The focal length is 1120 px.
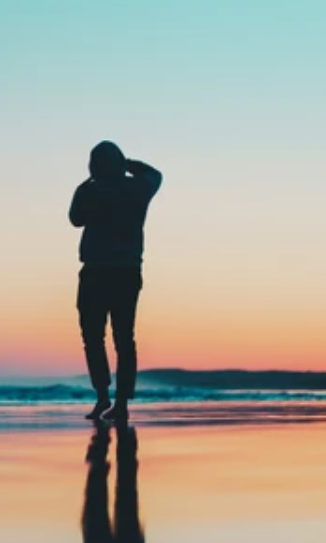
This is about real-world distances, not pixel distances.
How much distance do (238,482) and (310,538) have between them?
127 cm

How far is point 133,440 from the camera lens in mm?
5985

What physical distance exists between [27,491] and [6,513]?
532mm

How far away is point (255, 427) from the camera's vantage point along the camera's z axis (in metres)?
7.41

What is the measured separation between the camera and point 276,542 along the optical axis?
262 cm

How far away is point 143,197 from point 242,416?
209cm

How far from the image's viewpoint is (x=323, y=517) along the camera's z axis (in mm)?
3056

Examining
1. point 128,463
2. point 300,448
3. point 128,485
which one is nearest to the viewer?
point 128,485

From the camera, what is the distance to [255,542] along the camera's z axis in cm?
262

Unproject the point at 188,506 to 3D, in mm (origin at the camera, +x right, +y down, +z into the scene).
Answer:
(71, 673, 3285)

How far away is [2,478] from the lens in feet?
13.1

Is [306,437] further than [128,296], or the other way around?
[128,296]

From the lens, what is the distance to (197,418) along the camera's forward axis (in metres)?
8.61

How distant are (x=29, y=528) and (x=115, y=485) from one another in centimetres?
103

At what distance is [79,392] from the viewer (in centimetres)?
1603

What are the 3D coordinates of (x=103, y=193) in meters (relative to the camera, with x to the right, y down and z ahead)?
(-0.43, -0.56, 8.13)

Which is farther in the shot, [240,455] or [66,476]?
[240,455]

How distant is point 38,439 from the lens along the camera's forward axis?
19.7ft

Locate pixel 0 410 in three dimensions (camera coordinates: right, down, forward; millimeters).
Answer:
(-1439, 1237, 10006)

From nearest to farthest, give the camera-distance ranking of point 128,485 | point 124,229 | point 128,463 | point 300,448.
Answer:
1. point 128,485
2. point 128,463
3. point 300,448
4. point 124,229

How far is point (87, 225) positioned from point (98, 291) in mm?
494

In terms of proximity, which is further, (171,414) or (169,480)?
(171,414)

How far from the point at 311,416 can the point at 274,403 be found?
3.60 m
